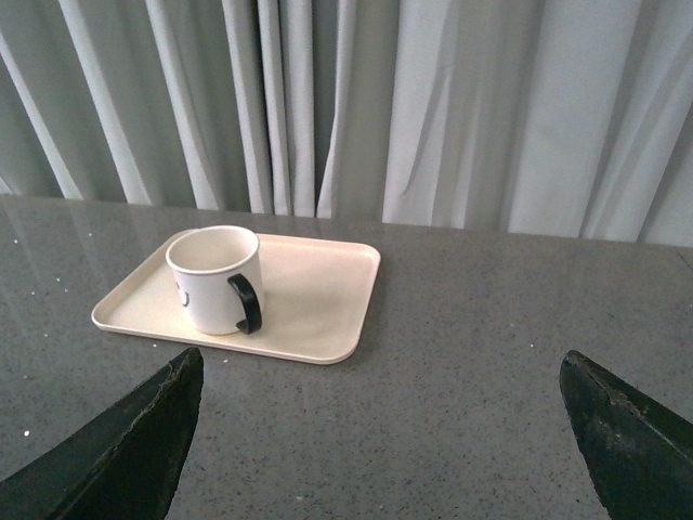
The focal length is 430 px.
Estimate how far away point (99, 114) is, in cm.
67.6
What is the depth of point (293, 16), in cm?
52.0
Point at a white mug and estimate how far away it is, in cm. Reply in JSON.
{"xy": [212, 260], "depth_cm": 49.5}
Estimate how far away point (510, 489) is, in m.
0.319
